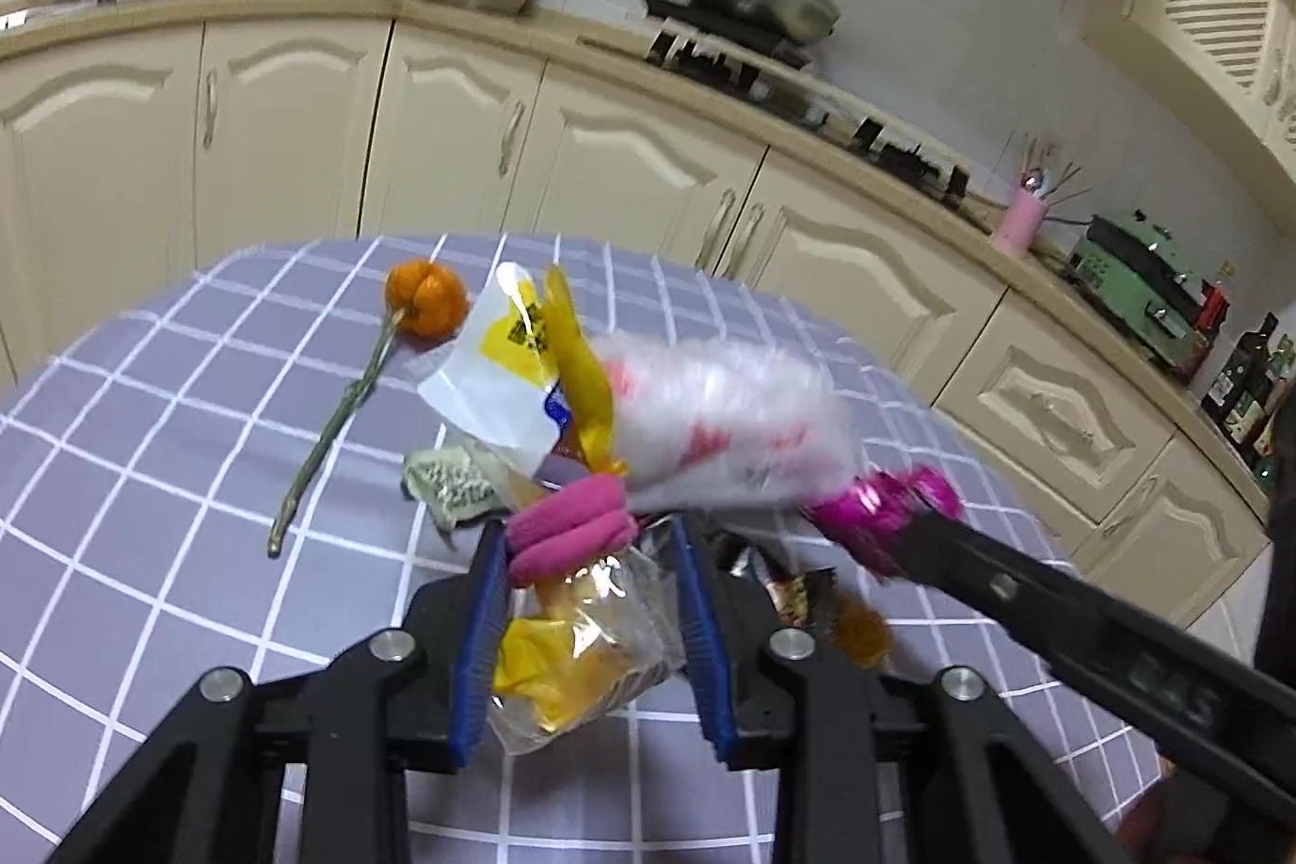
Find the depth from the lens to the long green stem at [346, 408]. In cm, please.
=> In camera coordinates, the long green stem at [346, 408] has a depth of 19.7 centimeters.
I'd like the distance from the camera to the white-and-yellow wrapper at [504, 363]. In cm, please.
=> From where the picture was taken, the white-and-yellow wrapper at [504, 363] is about 11.4 centimeters away.
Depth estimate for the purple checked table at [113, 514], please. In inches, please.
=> The estimated depth of the purple checked table at [113, 514] from the camera is 5.2 inches.
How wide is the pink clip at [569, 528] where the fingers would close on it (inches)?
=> Side to side, the width of the pink clip at [569, 528] is about 0.6 inches.
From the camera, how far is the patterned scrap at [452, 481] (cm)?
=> In this image, the depth of the patterned scrap at [452, 481] is roughly 17.9 centimeters.
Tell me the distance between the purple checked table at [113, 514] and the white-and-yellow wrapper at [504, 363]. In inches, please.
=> The vector from the purple checked table at [113, 514] to the white-and-yellow wrapper at [504, 363] has a length of 5.4 inches.
